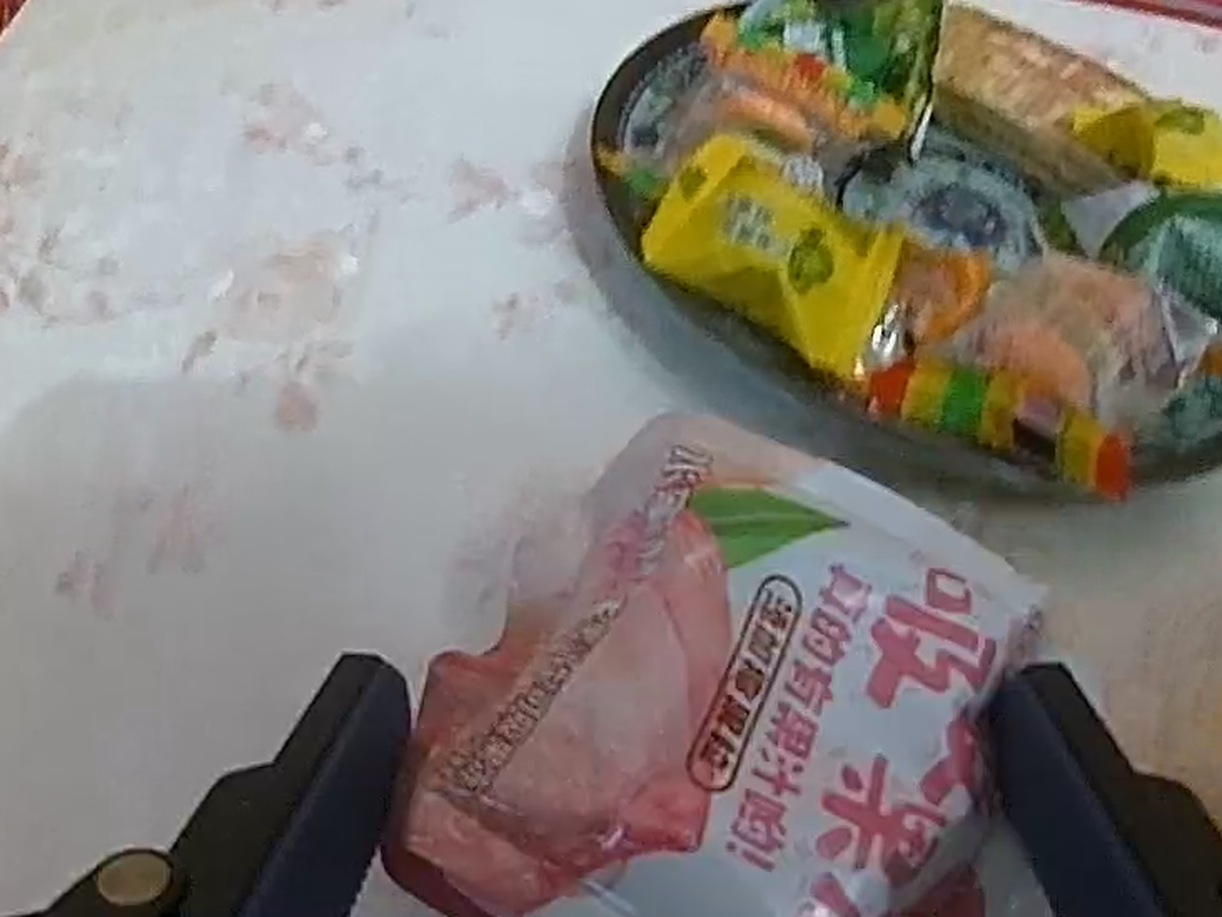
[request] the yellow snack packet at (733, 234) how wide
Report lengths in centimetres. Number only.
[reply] 2.6
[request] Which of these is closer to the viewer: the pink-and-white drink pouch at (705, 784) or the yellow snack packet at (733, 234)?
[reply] pink-and-white drink pouch
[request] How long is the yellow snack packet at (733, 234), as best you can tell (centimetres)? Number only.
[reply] 4.6
